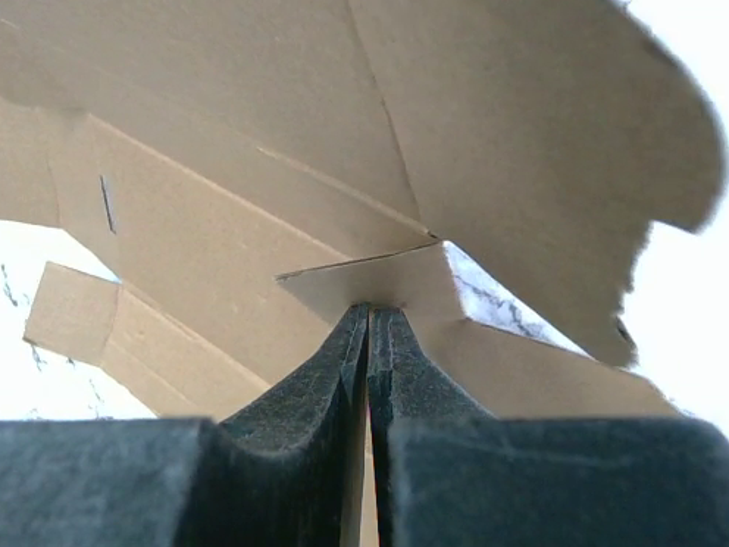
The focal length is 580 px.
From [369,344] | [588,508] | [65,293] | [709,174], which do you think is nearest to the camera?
[588,508]

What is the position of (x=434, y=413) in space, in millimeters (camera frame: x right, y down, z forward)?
(10, 19, 81)

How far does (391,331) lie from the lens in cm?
12.2

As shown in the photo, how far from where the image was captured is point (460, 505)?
32mm

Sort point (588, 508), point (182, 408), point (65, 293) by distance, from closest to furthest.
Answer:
point (588, 508) < point (182, 408) < point (65, 293)

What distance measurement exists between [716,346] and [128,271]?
0.265m

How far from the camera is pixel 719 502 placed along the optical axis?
0.103 ft

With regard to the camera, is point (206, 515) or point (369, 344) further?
point (369, 344)

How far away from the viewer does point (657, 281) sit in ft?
0.709

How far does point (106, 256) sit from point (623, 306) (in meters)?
0.250

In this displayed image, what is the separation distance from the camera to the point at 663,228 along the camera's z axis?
218 millimetres

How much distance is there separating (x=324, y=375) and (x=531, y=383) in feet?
0.491

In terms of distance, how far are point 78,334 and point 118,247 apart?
0.183 feet

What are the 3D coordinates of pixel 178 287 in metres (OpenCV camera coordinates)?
(-0.086, 0.006, 0.275)

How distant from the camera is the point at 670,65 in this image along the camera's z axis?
0.748ft

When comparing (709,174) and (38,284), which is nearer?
(709,174)

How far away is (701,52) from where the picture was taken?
0.225 metres

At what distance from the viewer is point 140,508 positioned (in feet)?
0.107

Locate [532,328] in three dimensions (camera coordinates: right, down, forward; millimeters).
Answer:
(68, 22, 230)

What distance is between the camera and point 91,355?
308 millimetres

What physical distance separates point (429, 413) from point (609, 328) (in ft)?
0.530

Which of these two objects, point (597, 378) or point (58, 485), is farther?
point (597, 378)

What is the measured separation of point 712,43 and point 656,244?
8.8 cm
